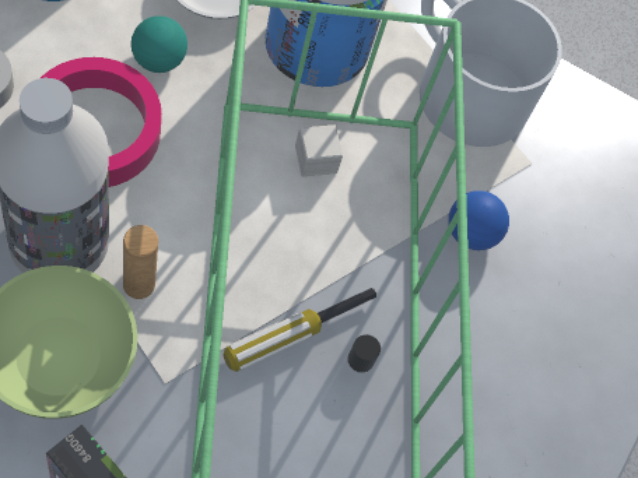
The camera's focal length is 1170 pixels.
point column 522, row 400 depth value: 32.0 inches
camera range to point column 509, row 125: 34.6 inches
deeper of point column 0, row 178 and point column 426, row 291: point column 426, row 291
